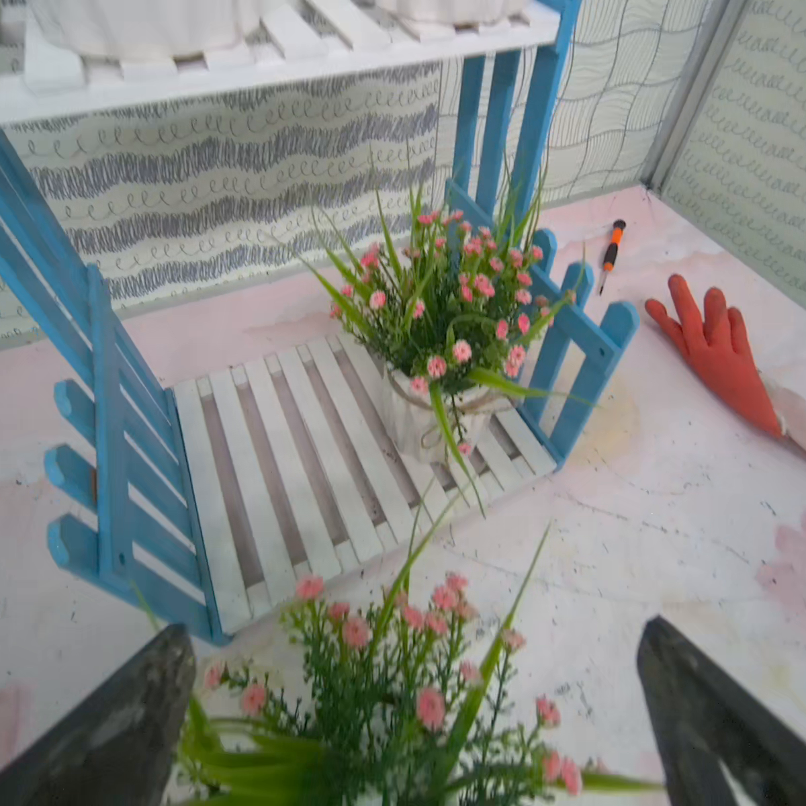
<question>The blue-framed white slatted rack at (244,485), left or right of the fingertips, and how much (centimeters)?</question>
<answer>left: 13.4 cm</answer>
<question>What forward advance puts the fingertips level with the blue-framed white slatted rack (centimeters)?</question>
<answer>21.9 cm</answer>
